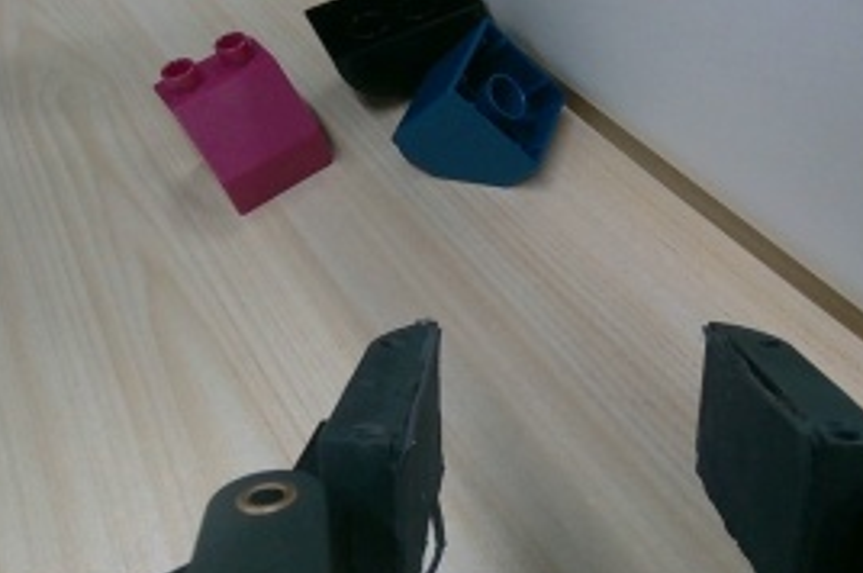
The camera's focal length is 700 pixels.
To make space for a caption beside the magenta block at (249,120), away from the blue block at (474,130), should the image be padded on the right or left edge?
left
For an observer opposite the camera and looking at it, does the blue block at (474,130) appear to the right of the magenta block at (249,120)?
no
